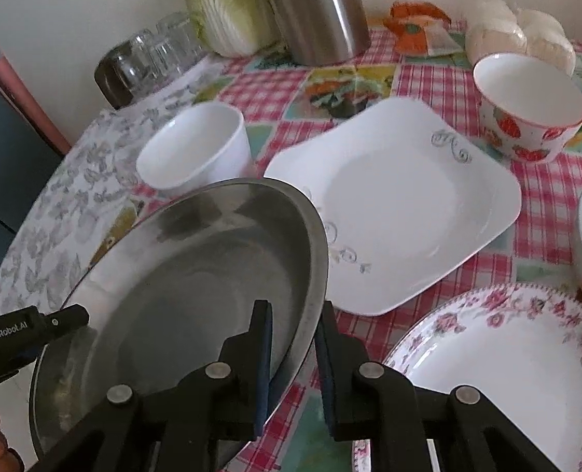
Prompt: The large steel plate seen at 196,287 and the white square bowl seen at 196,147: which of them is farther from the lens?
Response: the white square bowl

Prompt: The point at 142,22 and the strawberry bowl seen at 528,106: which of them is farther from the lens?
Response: the point at 142,22

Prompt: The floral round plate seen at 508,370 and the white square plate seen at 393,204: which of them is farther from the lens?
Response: the white square plate

